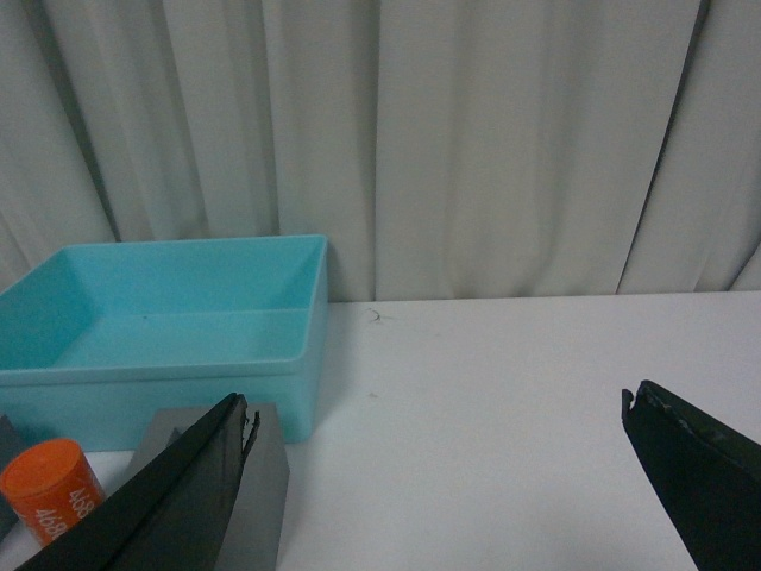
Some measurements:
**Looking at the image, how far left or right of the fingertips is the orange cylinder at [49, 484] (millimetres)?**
220 to the left

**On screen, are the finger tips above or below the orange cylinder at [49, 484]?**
above

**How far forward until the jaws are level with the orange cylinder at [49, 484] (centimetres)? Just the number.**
12.1

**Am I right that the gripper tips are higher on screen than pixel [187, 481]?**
yes

